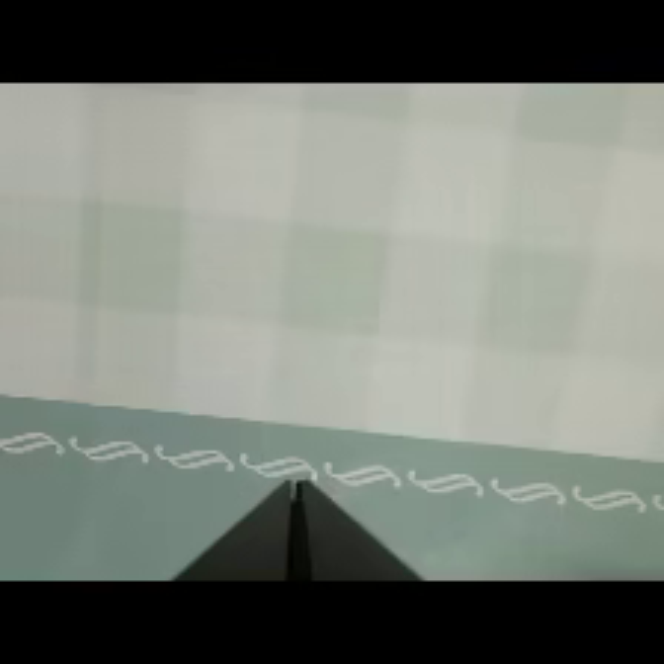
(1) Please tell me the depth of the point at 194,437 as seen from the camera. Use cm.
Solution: 28.6 cm
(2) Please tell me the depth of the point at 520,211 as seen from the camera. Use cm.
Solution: 27.0 cm
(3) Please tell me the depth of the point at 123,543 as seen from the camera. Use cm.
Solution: 29.8 cm
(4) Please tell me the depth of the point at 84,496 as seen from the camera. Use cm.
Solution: 29.3 cm
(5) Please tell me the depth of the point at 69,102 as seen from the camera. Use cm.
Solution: 25.7 cm
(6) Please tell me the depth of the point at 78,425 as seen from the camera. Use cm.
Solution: 28.5 cm
